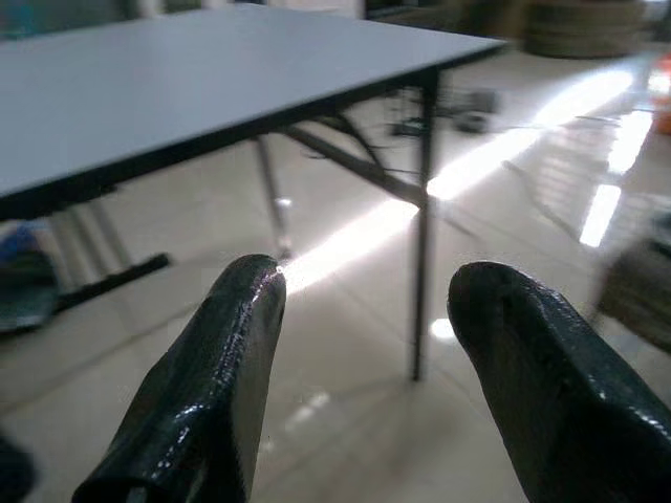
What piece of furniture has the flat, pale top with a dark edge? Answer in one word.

Table

How far back from the lens is the leg located at (421, 209)?

696 mm

Depth reading at the point at (534, 299)?

77 mm

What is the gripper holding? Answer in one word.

Nothing

Work out how far the point at (433, 475) is from the camera's viewpoint.

787 mm

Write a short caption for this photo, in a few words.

Open gripper near a folding table

